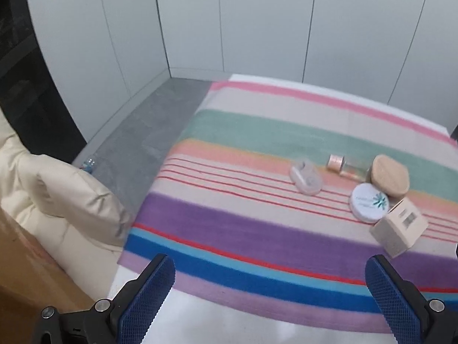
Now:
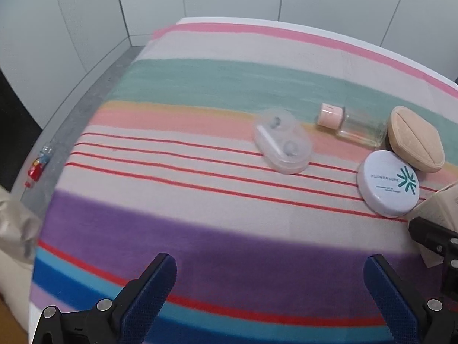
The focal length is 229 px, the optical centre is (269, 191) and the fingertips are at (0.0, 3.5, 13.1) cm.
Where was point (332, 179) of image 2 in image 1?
[334, 200]
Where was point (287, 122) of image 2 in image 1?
[309, 165]
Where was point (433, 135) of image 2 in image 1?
[402, 173]
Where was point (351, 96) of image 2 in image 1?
[351, 146]
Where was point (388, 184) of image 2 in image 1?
[366, 203]
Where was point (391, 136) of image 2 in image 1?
[371, 174]
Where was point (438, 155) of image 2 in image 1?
[403, 186]
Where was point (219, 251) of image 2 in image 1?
[268, 233]
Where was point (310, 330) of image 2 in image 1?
[315, 280]
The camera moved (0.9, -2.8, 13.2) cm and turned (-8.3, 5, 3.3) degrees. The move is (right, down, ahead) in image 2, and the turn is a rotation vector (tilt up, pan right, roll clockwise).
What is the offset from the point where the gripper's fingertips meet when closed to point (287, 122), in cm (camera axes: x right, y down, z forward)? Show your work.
Match in image 1: (309, 165)
Lens distortion: small
Corrected for the turn = (309, 165) rotated by (8.3, -5, -3.3) degrees = (287, 129)
Parallax in y = 129 - 122 = 7 px, too small to triangulate
Estimated depth: about 18.1 cm
Right of the camera: about 1.5 cm
Down from the camera: about -5.6 cm
Offset = (right, down, depth) - fingertips = (1.5, -5.6, 18.1) - (0.0, 3.5, 13.1) = (1.5, -9.1, 5.0) cm
Would closing now pinch that exact spot? no
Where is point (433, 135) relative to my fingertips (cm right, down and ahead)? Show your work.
Match in image 1: (402, 173)
Lens distortion: too large to triangulate
Estimated depth: about 17.5 cm
Right of the camera: about 15.8 cm
Down from the camera: about -5.3 cm
Offset = (right, down, depth) - fingertips = (15.8, -5.3, 17.5) - (0.0, 3.5, 13.1) = (15.8, -8.8, 4.4) cm
Would closing now pinch that exact spot? no
